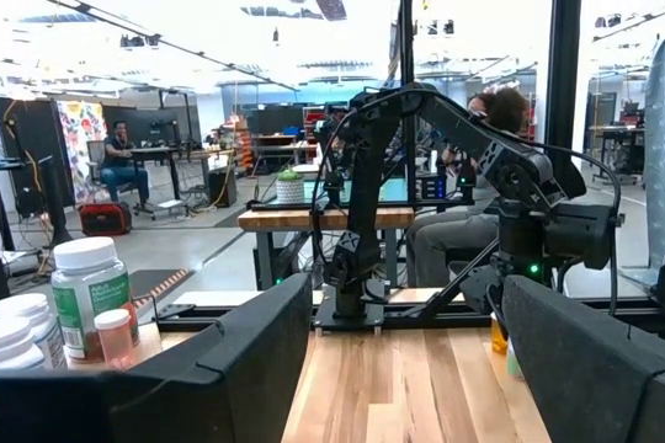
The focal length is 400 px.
Seen from the wrist camera, should the robot steer its gripper right or left to retreat from the white cap at pixel <85, 252>?
Answer: right
If this image were spun half a turn, would the gripper appear left of the white cap at pixel <85, 252>?
Answer: yes
